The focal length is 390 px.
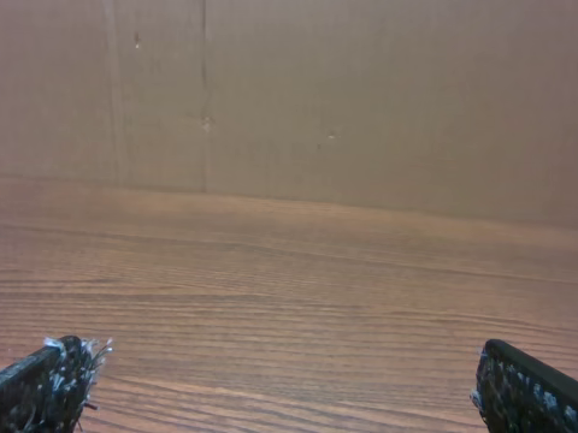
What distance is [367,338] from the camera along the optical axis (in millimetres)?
361

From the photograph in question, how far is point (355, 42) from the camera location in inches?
20.99

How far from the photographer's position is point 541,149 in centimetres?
57.2

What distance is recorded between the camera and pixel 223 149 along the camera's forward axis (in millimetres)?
616

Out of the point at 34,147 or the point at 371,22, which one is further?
the point at 34,147

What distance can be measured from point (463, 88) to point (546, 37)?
4.55 inches

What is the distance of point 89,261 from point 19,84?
353mm

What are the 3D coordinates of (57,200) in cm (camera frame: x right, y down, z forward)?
(-34.9, -2.4, 58.6)

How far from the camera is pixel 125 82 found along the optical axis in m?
0.584

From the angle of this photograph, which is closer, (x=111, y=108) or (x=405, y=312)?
(x=405, y=312)

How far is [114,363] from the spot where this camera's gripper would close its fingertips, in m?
0.277

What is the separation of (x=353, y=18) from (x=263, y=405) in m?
0.480

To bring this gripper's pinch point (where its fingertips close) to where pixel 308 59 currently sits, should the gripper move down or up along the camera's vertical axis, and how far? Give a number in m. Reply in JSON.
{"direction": "up", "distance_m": 0.256}

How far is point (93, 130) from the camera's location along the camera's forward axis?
2.031ft

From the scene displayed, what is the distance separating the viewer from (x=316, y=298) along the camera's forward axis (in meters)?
0.410

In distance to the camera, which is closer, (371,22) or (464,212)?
(371,22)

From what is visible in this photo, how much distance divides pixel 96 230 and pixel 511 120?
1.951 ft

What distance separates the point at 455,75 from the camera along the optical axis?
538 millimetres

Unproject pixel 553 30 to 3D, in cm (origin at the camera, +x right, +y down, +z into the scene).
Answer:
(34.6, -24.3, 50.4)

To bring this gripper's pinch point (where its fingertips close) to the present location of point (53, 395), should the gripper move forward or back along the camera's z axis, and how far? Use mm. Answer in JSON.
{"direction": "back", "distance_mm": 18}

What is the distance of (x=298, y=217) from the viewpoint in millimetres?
585

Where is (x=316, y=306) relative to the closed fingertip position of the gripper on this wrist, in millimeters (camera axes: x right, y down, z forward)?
(28, 57, 305)

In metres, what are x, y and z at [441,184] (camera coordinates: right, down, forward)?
(0.238, -0.050, 0.608)

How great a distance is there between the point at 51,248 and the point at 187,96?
0.282m

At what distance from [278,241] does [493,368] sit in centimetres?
43.0

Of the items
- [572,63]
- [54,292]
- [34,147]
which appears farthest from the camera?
[34,147]

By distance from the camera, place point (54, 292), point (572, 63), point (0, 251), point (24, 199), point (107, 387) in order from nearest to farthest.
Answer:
point (107, 387), point (54, 292), point (0, 251), point (572, 63), point (24, 199)
